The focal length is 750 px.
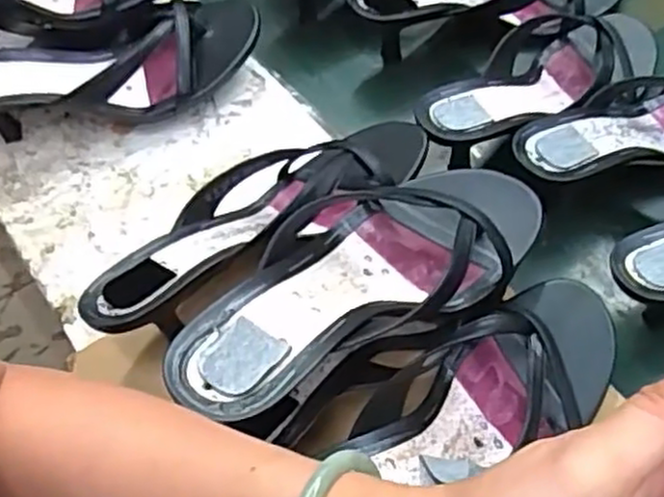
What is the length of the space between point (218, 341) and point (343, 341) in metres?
0.059

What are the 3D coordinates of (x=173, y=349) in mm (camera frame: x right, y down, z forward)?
(-69, 44, 332)

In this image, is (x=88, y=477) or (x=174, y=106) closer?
(x=88, y=477)

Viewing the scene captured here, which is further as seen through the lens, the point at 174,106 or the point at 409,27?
the point at 409,27

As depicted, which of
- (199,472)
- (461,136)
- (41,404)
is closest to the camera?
(199,472)

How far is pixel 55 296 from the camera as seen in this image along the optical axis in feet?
1.679

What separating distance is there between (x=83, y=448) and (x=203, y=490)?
0.170 feet

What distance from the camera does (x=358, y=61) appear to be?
0.642 m

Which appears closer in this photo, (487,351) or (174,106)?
(487,351)

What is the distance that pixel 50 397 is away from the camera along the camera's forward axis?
0.992ft

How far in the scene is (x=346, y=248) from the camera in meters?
0.424

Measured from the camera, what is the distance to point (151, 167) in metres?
0.563

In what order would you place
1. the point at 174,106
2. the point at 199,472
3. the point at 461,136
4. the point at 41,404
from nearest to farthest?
1. the point at 199,472
2. the point at 41,404
3. the point at 461,136
4. the point at 174,106

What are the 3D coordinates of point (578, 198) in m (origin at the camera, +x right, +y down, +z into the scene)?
(0.182, -0.037, 0.544)

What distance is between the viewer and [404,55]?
0.643 m

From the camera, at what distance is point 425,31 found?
0.639 meters

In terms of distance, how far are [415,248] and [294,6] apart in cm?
35.0

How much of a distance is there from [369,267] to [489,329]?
0.077 metres

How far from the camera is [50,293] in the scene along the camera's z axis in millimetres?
511

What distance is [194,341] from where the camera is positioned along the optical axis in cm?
33.9

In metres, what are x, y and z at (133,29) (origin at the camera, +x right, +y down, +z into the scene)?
(-0.157, -0.174, 0.618)

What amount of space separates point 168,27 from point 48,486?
0.389m

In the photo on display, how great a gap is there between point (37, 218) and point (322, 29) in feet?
0.954
